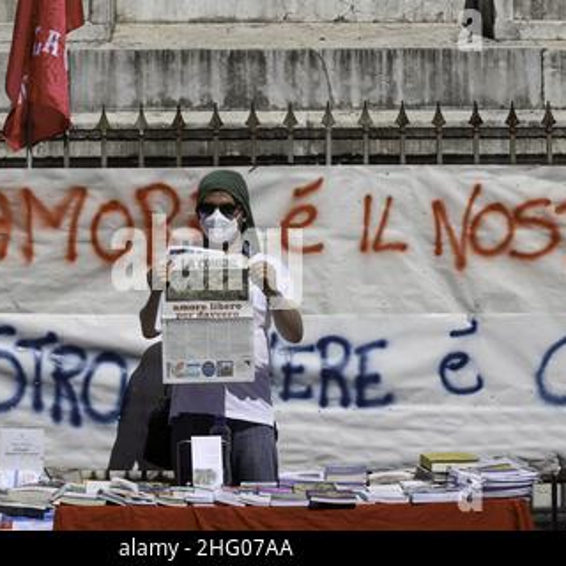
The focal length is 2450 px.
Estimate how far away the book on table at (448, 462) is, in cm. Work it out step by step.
Edges: (419, 461), (479, 460)
Physical span: about 28.8 cm
Apparent span = sqrt((479 - 419)^2 + (461 - 460)^2) = 60 px
Distance from the camera = focal length * physical span / apparent span = 2450 * 28.8 / 60 = 1176.0 cm
